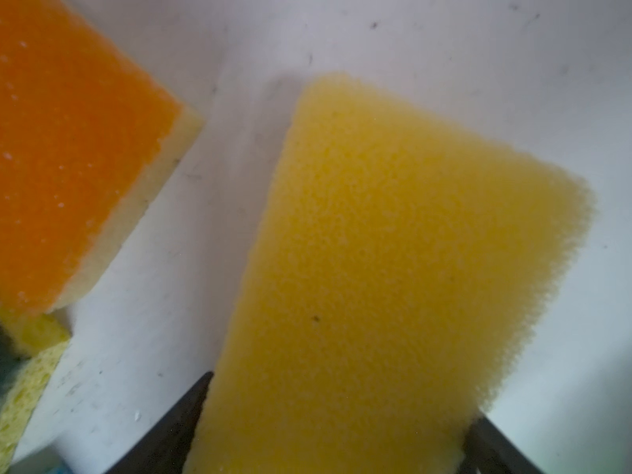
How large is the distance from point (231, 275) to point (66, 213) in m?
0.044

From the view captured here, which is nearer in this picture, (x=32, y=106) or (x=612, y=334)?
(x=32, y=106)

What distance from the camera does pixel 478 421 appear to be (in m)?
0.069

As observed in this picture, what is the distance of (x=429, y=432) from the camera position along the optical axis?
0.074m

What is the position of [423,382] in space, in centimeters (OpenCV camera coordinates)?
(3.0, 3.8, 7.3)

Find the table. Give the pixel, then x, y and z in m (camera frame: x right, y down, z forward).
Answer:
[480,61], at (0.049, -0.049, 0.076)

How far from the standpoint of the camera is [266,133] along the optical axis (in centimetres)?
7.9

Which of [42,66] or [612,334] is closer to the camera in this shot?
[42,66]

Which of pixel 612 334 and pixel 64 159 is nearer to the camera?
pixel 64 159

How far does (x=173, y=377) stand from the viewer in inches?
3.57

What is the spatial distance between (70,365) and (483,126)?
0.488 ft

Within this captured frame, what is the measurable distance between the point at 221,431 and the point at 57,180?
0.246 feet

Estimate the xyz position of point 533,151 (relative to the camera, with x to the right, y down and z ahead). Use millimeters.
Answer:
(68, -25, 81)

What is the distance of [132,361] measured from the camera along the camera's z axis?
90mm

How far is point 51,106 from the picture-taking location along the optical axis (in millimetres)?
65

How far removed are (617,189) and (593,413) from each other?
0.257 ft

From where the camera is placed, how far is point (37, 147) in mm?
66

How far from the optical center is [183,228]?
3.27 inches
